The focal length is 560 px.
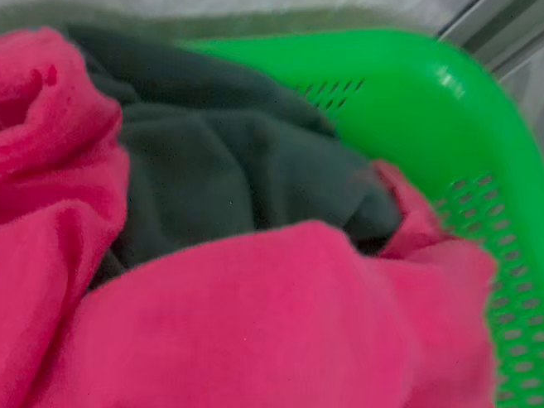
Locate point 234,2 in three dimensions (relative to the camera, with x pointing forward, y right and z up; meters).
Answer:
(0.289, -0.021, 0.091)

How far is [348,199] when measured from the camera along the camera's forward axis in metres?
0.230

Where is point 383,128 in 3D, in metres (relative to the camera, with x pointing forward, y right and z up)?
(0.340, 0.054, 0.036)

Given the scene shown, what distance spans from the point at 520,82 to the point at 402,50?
0.375ft

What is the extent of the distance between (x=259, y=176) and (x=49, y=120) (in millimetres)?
97

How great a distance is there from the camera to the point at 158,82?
0.229 m

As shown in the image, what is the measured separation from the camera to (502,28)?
378 mm

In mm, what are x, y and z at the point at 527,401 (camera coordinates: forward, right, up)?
(307, 112, -89)

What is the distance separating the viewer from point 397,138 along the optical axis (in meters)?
0.343

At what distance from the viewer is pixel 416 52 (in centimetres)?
31.4

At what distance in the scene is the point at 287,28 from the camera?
0.327m

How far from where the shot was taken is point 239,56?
0.876ft

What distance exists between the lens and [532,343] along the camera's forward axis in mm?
307

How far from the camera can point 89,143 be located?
0.153m
